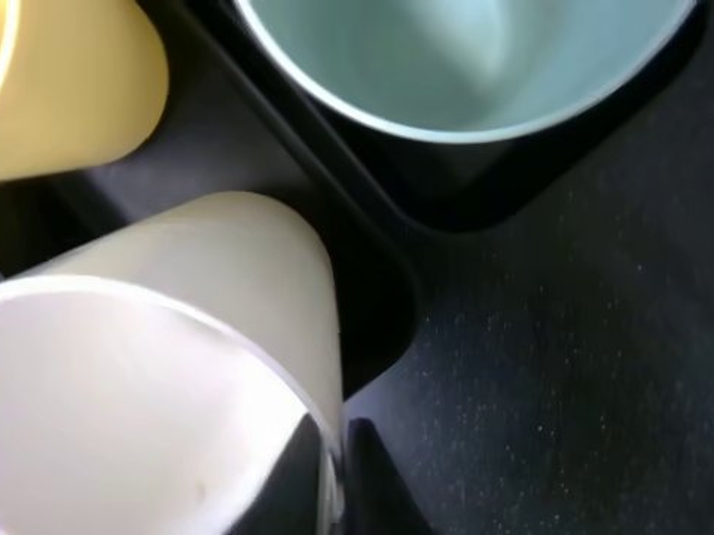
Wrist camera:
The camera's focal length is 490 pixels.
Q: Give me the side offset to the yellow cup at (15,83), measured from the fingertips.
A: 1.9 in left
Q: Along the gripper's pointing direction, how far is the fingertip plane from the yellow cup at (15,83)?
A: about 0.3 in
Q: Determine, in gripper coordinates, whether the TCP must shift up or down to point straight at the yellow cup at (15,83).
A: up
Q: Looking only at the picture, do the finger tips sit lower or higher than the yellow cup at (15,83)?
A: lower
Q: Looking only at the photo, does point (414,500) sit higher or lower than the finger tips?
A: lower
